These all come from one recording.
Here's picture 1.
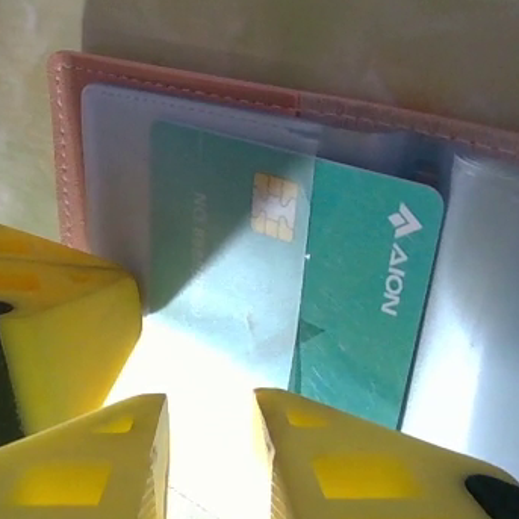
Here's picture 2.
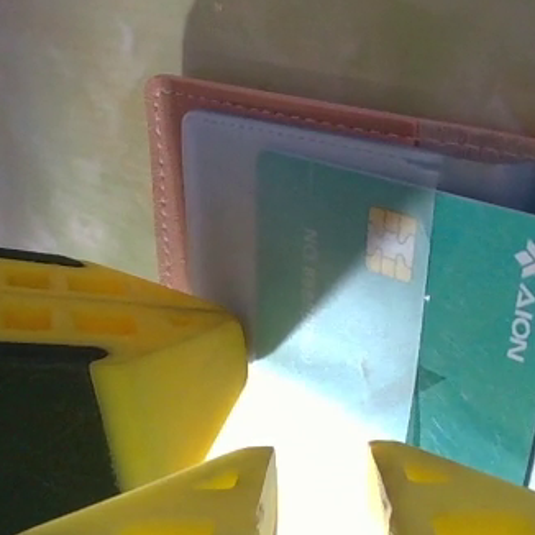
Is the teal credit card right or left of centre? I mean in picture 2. right
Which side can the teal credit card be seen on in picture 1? right
